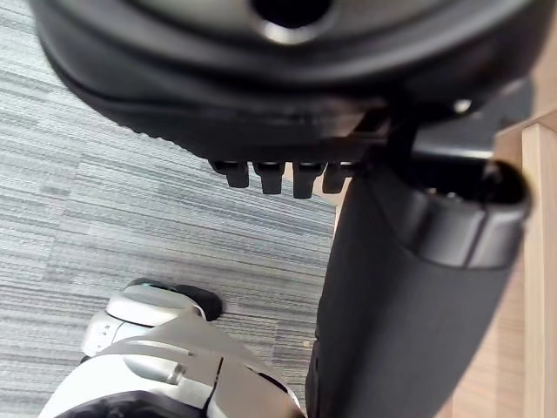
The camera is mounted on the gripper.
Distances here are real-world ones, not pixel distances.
Q: Let me check the distance from point (319, 229) to point (44, 284).
A: 58 cm.
Q: How big is the depth gap between point (505, 306) and point (99, 80)?
A: 26 cm.
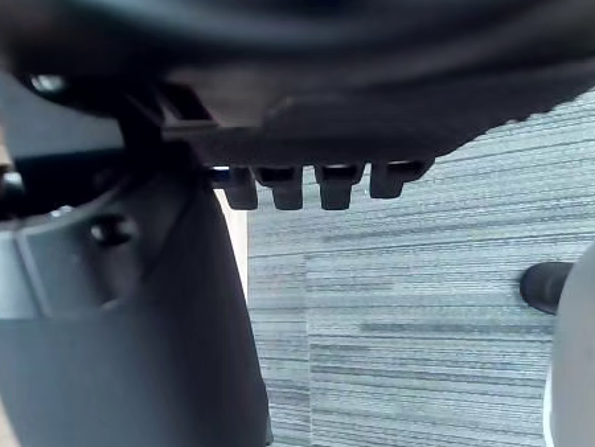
Q: Let me check the distance from point (422, 380) to point (16, 419).
A: 59 cm.
Q: How big is the depth gap between point (323, 143) and point (4, 15)?
A: 3 cm.
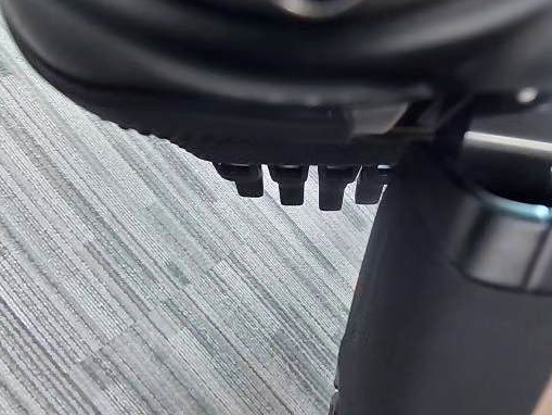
Q: Let me check the distance from point (379, 234) to point (36, 413).
A: 55 cm.
Q: How big is the depth gap between point (48, 276) and point (203, 129)?
A: 43 cm.
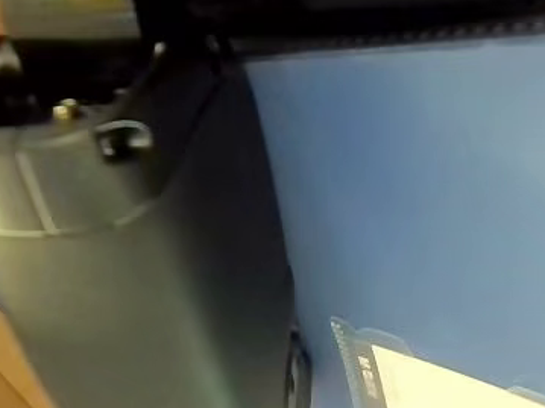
Q: Let me check the distance from point (251, 320) to point (261, 261).
A: 1 cm.
